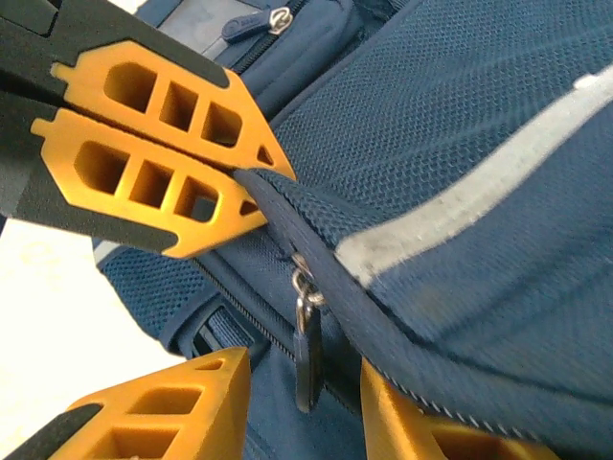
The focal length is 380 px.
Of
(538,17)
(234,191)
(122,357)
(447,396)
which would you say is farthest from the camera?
(122,357)

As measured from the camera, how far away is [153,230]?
0.079 meters

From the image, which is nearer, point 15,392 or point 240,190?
point 240,190

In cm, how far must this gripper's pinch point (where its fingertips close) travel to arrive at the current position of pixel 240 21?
16.6

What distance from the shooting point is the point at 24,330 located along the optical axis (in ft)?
0.908

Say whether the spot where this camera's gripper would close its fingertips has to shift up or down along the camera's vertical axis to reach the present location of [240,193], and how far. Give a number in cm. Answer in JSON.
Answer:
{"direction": "up", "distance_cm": 4.4}

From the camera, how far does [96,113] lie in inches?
2.96

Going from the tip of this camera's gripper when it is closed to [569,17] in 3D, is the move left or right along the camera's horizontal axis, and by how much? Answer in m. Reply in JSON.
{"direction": "right", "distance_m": 0.082}

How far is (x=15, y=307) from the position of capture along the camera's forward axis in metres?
0.292

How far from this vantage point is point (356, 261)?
0.244 feet

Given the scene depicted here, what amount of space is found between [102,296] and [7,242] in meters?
0.146

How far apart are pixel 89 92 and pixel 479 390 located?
90 mm

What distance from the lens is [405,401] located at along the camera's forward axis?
0.215ft

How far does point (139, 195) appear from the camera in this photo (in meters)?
0.080

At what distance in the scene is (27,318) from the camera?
0.922 ft

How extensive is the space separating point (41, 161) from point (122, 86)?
2.3cm

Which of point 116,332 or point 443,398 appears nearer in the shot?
point 443,398

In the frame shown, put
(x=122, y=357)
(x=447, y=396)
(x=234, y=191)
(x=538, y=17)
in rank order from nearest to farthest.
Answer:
1. (x=447, y=396)
2. (x=234, y=191)
3. (x=538, y=17)
4. (x=122, y=357)

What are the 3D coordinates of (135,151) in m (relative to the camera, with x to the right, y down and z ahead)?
(-0.036, -0.016, 0.077)

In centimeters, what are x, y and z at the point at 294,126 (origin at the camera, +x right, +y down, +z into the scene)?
(-0.5, -3.9, 14.2)

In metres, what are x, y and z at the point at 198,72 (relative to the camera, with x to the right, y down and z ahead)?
(-0.026, -0.037, 0.089)

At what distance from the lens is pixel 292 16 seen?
0.558 feet

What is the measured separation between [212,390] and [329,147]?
0.088 m

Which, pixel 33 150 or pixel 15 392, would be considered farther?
pixel 15 392

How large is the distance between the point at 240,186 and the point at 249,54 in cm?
11.5

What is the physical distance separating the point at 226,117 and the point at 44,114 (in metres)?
0.038

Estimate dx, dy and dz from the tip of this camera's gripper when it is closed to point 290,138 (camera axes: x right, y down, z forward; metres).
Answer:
(-0.008, -0.069, 0.046)
